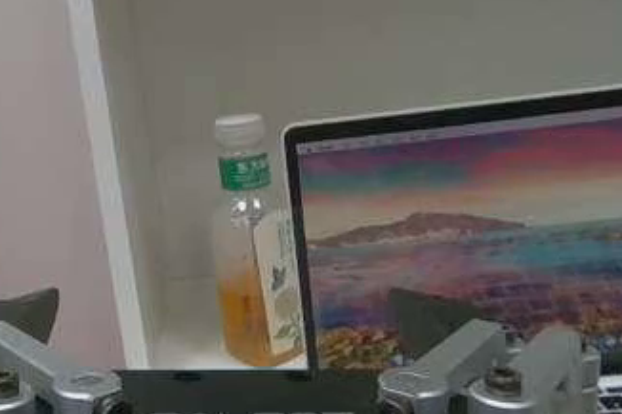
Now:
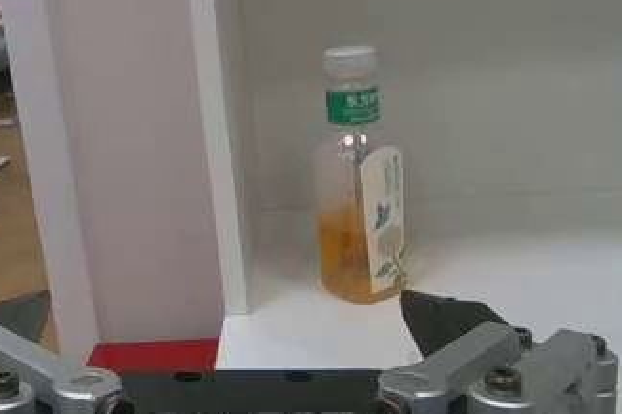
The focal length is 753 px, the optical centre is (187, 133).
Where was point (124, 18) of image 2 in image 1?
[28, 93]
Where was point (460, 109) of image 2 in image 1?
hidden
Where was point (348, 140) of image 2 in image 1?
[241, 205]
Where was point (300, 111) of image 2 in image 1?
[204, 179]
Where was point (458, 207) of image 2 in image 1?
hidden
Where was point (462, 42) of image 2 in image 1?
[354, 108]
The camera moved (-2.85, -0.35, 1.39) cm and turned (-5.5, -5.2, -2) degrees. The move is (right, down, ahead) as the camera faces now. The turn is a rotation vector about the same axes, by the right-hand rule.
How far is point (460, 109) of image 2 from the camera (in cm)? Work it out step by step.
Same point in image 1: hidden, so can't triangulate
Depth ≈ 77.5 cm
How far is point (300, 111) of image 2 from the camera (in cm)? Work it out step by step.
Same point in image 1: (204, 179)
Lens distortion: small
Corrected for the turn = (204, 179) rotated by (5.5, 5.2, 2) degrees = (272, 108)
Parallax in x = 272 - 300 = -28 px
Pixels from centre = 272 - 187 = 85 px
Depth = (focal length × move right - pixels from centre × move ahead) / parallax = (753 × (-2.85) - 85 × 1.39) / (-28) = (-2146.05 - 118.15) / (-28) = -2264.2 / (-28) = 80.9 cm
